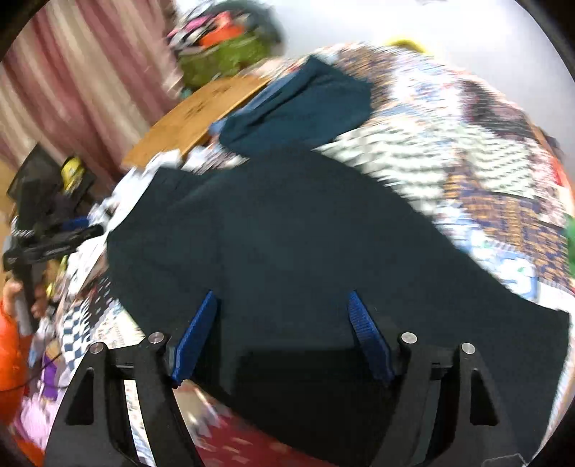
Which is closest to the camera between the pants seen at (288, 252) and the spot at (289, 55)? Closer: the pants seen at (288, 252)
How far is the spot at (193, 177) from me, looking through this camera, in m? The spot at (193, 177) sits about 0.300 m away.
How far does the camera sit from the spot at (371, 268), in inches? I'd say 4.9 in.
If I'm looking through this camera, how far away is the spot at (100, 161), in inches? 41.3 in.
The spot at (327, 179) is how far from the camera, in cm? 19.1 cm.
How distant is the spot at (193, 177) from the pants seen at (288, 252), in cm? Somewhere around 22.7 cm.
